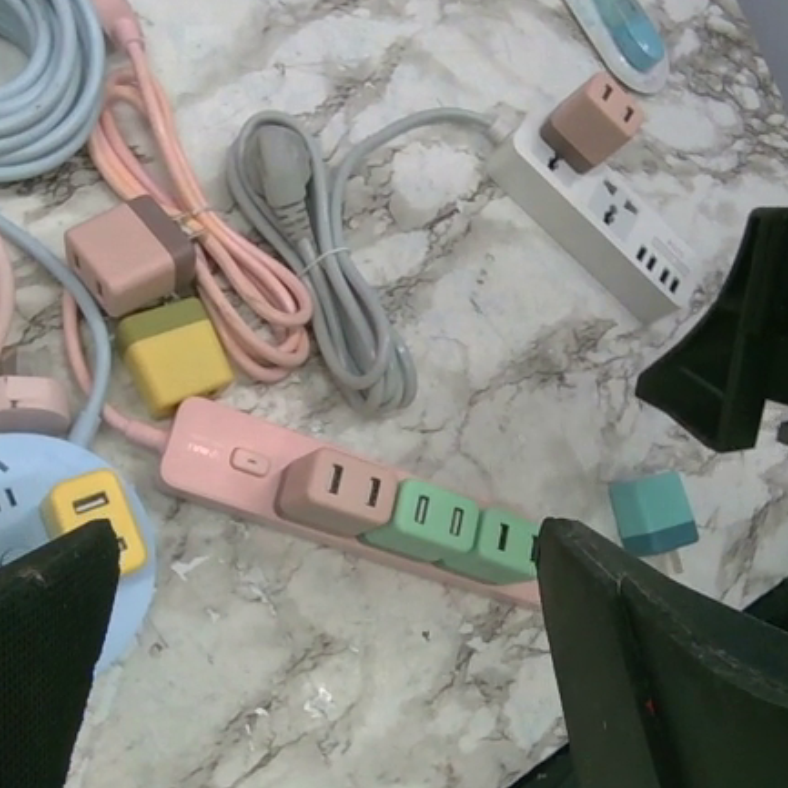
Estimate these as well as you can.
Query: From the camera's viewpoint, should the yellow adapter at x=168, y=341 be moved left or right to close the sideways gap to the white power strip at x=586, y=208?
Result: right
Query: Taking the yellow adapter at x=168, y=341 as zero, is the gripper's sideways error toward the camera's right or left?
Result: right
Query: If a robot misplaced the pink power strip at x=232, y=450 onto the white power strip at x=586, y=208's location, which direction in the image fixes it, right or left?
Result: left
